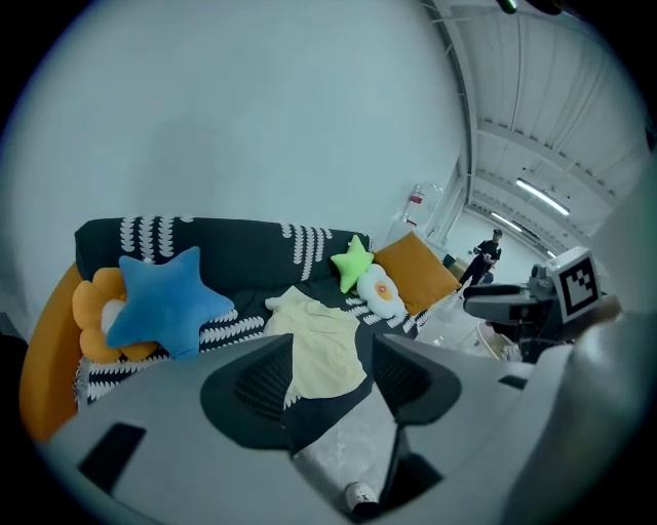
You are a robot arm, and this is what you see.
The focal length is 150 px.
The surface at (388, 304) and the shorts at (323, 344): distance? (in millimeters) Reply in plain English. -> As the crow flies, the surface at (388, 304) to the shorts at (323, 344) is 451 mm.
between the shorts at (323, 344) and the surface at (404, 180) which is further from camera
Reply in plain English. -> For the shorts at (323, 344) versus the surface at (404, 180), the deeper object is the surface at (404, 180).
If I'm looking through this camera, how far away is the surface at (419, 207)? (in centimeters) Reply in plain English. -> The surface at (419, 207) lies at roughly 131.3 cm from the camera.
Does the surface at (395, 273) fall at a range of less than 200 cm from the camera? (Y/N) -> Y.
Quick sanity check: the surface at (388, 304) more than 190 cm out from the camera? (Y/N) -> N.
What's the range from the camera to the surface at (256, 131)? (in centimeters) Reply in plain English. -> Relative to the camera, the surface at (256, 131) sits at a depth of 42.0 cm.
